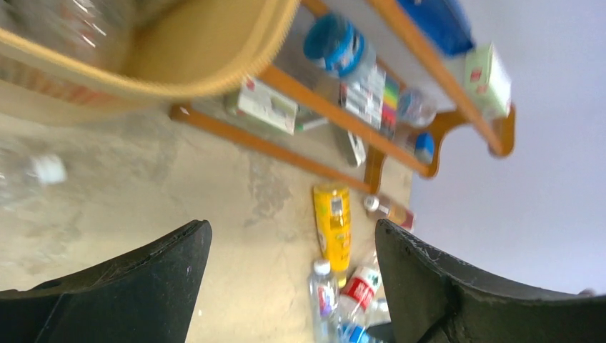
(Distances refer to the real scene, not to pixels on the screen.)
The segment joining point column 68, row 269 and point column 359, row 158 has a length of 51 centimetres.
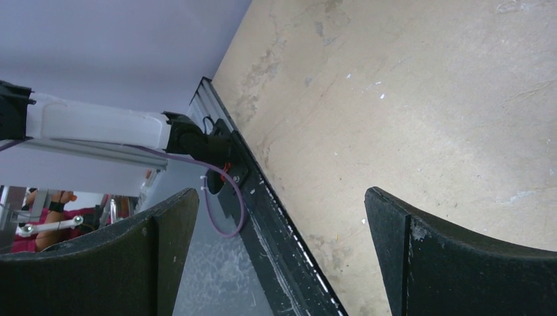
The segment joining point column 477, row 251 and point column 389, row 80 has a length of 34 centimetres.
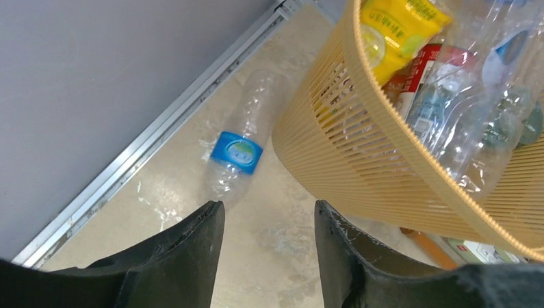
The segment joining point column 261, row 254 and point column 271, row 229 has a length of 4 centimetres.
